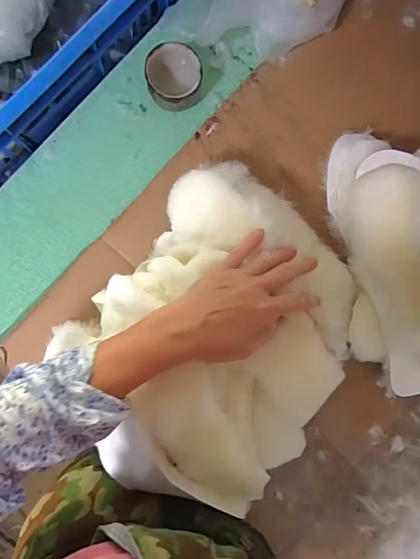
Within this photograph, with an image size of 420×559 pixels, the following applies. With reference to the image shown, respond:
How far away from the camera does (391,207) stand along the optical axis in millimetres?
387

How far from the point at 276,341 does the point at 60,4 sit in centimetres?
45.4

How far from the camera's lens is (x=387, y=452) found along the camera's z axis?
462 mm

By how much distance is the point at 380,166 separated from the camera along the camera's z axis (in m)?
0.413

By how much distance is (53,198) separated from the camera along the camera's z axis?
0.455 metres

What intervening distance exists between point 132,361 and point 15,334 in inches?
8.94

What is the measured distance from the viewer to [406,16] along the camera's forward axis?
1.568 feet

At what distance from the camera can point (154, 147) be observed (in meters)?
0.463

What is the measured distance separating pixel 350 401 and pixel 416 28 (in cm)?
48.2

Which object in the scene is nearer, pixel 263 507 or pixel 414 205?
pixel 414 205

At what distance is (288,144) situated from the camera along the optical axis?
0.460 metres

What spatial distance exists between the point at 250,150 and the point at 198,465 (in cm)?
35.7

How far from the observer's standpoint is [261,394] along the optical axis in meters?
0.370

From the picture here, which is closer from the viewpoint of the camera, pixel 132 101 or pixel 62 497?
pixel 62 497

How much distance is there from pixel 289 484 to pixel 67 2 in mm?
633

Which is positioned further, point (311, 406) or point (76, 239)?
point (76, 239)

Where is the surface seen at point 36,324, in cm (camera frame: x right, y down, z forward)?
(-20.8, 5.3, 44.6)

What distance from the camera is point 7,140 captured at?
0.413 meters

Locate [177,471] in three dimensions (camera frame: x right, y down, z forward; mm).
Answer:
(-31, 186, 360)

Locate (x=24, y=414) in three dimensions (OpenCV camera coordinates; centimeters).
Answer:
(-13.3, 9.7, 26.8)

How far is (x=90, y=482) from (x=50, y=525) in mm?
55
